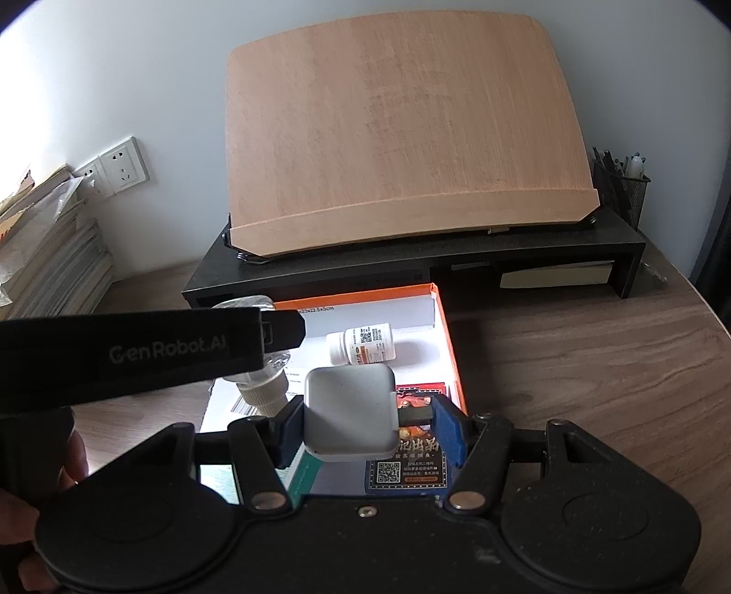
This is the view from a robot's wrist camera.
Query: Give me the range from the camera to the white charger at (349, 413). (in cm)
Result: ~12.4 cm.
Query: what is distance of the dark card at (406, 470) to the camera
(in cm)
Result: ~20.5 cm.
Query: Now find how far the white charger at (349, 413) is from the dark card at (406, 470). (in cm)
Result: ~10.7 cm.
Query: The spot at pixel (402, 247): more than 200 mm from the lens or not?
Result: Yes.
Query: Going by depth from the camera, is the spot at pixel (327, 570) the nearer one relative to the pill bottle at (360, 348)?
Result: Yes.
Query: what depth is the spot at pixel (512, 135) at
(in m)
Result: ~0.281 m.
